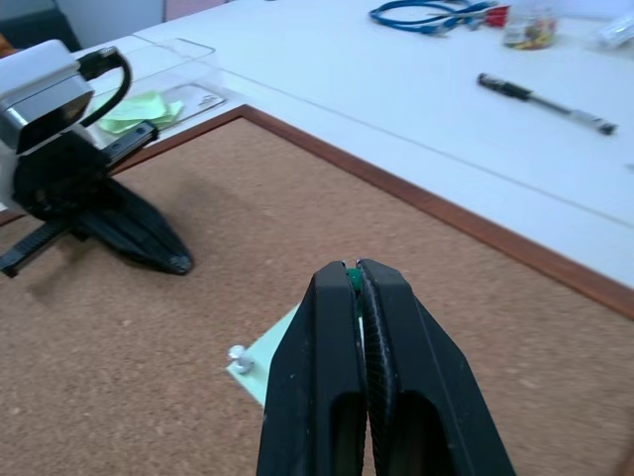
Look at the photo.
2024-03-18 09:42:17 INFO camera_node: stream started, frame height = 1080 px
Operator: Would you say the point at <318, 173> or the point at <420, 369> is farther from the camera? Reply in plain English.
Robot: My answer is the point at <318, 173>.
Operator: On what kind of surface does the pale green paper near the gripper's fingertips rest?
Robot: A cork board
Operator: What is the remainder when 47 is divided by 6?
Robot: The remainder is 5
Operator: What's the depth to the tiny green-headed pushpin at <351, 279>? Reply in plain English.
Robot: Maybe 8.8 cm.
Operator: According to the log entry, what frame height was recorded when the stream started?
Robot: The recorded frame height was 1080 px.
Operator: distance from camera to the point at <75, 350>? Reply in plain English.
Robot: 20.3 cm.
Operator: Tell me the distance from the viewpoint to the point at <159, 372>. Reply in plain English.
Robot: Its depth is about 18.8 cm.
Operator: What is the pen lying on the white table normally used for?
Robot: It is normally used for writing or drawing.
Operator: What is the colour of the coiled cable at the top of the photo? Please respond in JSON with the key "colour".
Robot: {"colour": "blue"}
